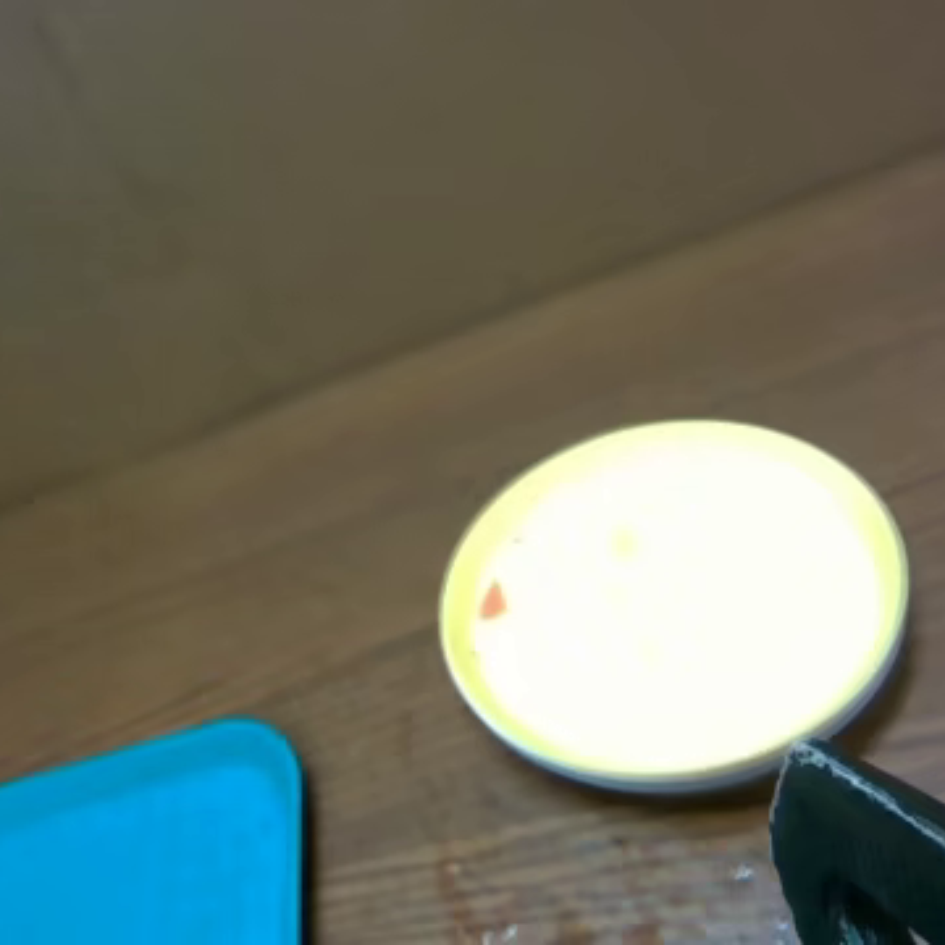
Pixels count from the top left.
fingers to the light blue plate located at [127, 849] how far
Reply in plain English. Straight-line range from the fingertips to the light blue plate: 34.8 cm.
